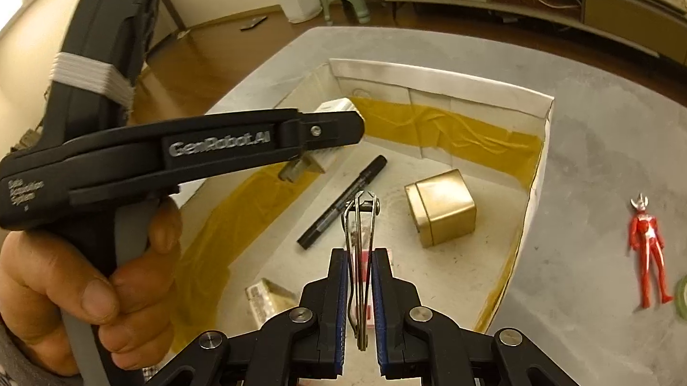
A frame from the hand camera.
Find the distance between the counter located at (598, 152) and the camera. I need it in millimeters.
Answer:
approx. 258 mm
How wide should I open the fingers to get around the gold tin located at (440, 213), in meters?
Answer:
approx. 0.052 m
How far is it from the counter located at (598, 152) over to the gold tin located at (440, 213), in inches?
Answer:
approx. 9.0 in
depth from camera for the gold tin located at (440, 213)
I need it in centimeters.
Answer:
approx. 22.8 cm
